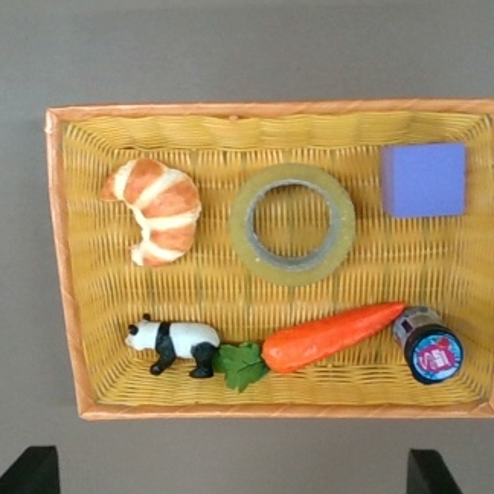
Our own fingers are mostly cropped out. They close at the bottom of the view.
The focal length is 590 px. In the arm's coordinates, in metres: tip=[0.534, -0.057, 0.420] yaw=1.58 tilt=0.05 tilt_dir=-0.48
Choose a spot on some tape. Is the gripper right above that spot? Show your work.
Tape: pixel (284, 270)
Where the gripper would land: (269, 274)
Offset right in the image ≈ 0.013 m
Offset up in the image ≈ 0.004 m
Image right, in the arm's axes = (cos(yaw), sin(yaw)) = (cos(1.58), sin(1.58)) = (-0.009, 1.000)
Image up, in the arm's axes = (-sin(yaw), cos(yaw)) = (-1.000, -0.009)
Move = offset right · image right + offset up · image up = 0.013 · (-0.009, 1.000) + 0.004 · (-1.000, -0.009) = (-0.004, 0.013) m
Target = tip + move = (0.534, -0.057) + (-0.004, 0.013) = (0.530, -0.044) m
Distance to move = √((-0.004)² + 0.013²) = 0.014 m
Lined up (within 0.02 m)? 0.014 < 0.02, so yes
